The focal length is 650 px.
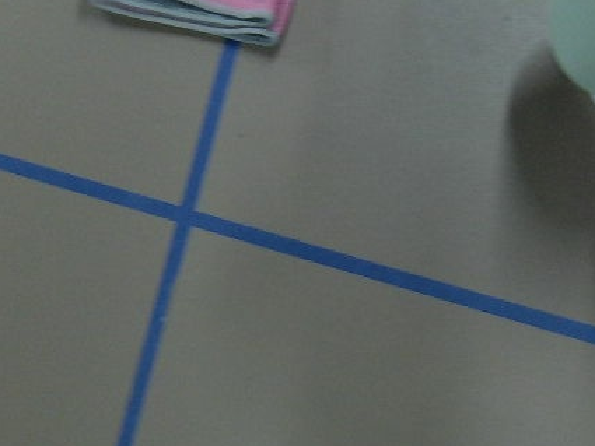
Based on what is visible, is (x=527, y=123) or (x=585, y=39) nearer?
(x=585, y=39)

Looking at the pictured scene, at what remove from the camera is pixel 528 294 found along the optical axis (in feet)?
1.178

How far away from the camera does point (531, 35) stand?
372 millimetres

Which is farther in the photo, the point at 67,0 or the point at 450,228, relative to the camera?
the point at 67,0

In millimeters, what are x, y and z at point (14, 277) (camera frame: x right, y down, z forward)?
(-178, 35, 424)

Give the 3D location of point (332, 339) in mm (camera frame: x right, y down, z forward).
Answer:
(21, 69, 380)

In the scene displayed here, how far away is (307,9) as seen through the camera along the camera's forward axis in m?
0.400

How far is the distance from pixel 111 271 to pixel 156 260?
0.097 ft

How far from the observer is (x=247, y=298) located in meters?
0.392

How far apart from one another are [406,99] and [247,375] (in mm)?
190

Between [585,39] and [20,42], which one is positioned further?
[20,42]

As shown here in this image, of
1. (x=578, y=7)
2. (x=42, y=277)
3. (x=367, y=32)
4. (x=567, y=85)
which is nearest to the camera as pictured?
(x=578, y=7)

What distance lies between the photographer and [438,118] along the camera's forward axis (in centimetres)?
37.9

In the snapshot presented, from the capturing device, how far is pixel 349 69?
0.392m

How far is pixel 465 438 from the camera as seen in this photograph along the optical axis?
1.177 ft

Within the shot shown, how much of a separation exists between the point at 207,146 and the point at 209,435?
0.579ft

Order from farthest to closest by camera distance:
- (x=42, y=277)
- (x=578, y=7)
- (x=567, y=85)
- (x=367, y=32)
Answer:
(x=42, y=277), (x=367, y=32), (x=567, y=85), (x=578, y=7)

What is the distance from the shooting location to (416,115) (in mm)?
381

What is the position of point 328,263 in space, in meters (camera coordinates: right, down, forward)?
(0.018, 0.024, 0.384)

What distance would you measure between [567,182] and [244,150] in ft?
0.630

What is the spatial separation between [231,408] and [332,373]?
6.5 cm

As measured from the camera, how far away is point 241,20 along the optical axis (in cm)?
39.6

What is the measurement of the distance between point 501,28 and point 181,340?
0.876 ft
